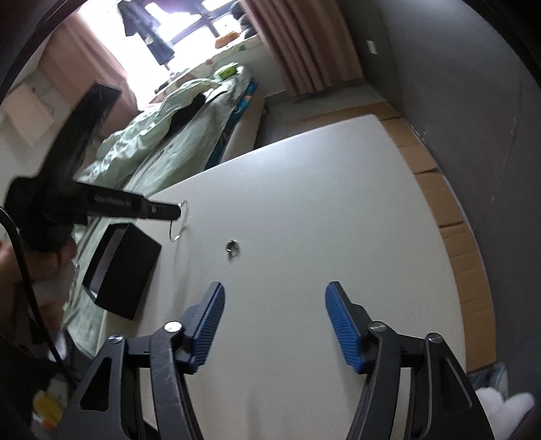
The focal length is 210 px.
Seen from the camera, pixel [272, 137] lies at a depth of 120.0 centimeters.
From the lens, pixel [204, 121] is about 64.2 centimeters away.
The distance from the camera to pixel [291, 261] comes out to 16.2 centimeters.
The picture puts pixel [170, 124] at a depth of 65.0 centimeters.
